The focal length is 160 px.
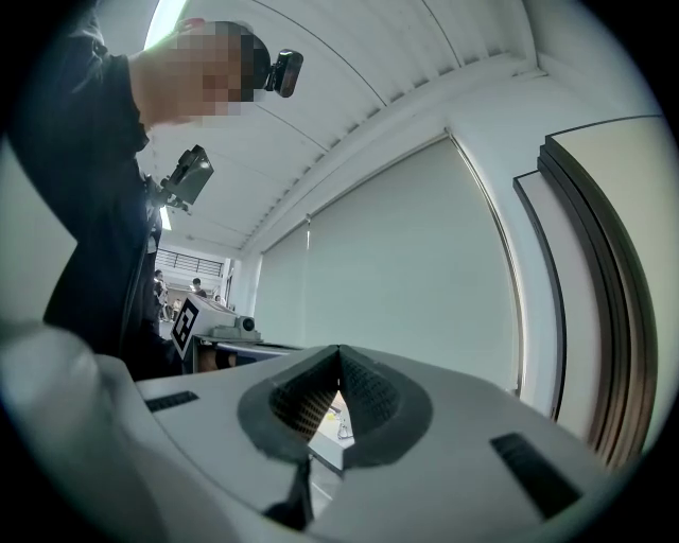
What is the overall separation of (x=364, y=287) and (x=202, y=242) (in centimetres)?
362.2

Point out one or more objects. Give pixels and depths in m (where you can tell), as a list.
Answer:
- window (446, 276)
- grey roller blind (402, 275): 1.006 m

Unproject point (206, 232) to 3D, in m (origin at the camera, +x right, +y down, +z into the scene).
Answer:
(-2.737, -0.763, 2.679)

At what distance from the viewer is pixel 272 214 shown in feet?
7.301

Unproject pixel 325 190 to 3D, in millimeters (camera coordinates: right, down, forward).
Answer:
(-164, -856, 1614)

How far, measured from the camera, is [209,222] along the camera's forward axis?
239.2cm

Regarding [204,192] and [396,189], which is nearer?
[396,189]

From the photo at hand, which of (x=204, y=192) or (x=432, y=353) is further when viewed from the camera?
(x=204, y=192)

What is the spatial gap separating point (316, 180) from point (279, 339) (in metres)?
1.989

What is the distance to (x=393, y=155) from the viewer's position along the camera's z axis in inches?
44.39

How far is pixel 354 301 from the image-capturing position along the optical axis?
1.237m

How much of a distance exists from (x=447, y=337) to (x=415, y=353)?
213 millimetres

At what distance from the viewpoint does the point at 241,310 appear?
309.3 cm

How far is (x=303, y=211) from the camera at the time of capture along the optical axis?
1.922 m

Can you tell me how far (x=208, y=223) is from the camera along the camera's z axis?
240.4 centimetres

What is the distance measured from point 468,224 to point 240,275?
13.653 feet

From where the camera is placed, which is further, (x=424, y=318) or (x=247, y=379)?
(x=424, y=318)

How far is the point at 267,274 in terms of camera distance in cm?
259.0
